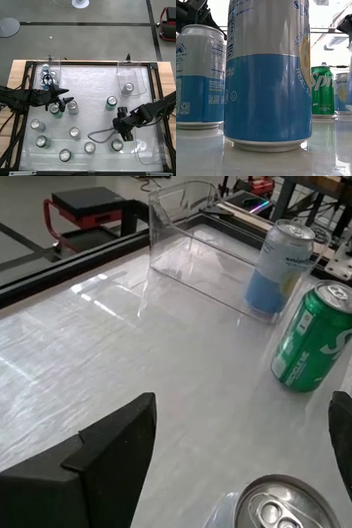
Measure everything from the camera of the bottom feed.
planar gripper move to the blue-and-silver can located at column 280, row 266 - 7.4 cm right, 2.3 cm up.
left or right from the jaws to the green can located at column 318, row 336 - Right.
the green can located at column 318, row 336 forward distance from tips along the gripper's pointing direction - 21.4 cm.
